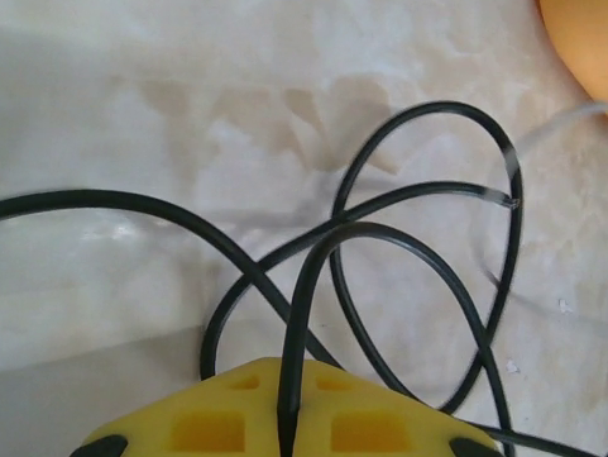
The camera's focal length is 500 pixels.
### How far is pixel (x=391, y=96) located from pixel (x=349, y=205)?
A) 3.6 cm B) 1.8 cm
A

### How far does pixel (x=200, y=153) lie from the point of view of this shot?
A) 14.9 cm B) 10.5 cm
B

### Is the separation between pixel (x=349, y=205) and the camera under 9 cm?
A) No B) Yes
A

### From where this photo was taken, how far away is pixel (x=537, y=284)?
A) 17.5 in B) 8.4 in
B

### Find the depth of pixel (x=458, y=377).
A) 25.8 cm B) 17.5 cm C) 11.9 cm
B

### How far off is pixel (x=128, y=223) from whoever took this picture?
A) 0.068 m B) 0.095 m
B

